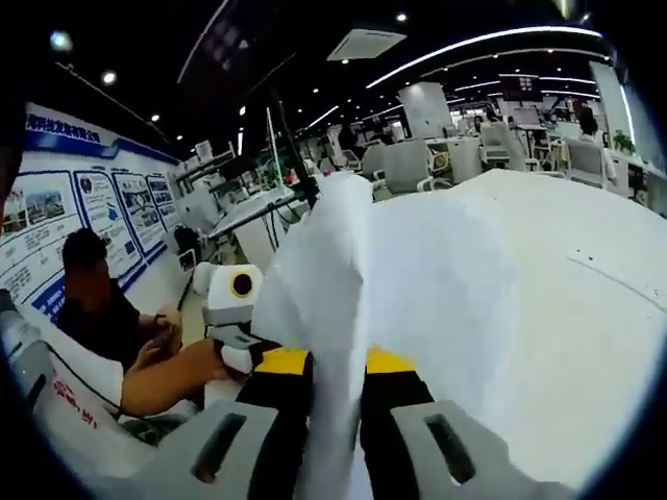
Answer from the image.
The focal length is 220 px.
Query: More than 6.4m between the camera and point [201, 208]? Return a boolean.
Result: false
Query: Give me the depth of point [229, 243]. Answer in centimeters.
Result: Its depth is about 383.0cm.
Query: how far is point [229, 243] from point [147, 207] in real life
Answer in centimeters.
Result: Around 182.4cm.
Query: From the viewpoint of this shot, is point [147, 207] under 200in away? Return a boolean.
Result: true
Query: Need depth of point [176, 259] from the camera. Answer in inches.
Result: It's roughly 105.3in from the lens.
